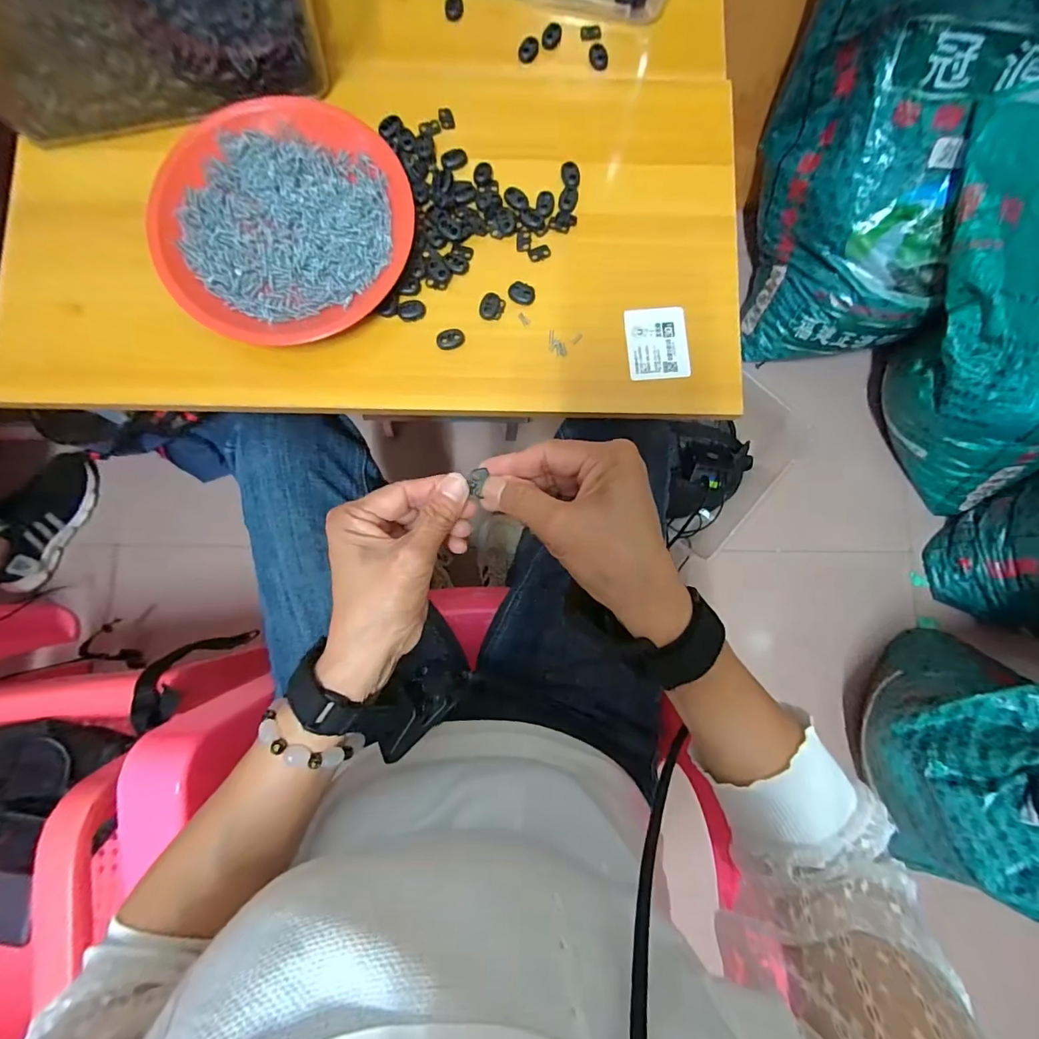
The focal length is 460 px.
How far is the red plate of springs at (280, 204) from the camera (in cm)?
36.1
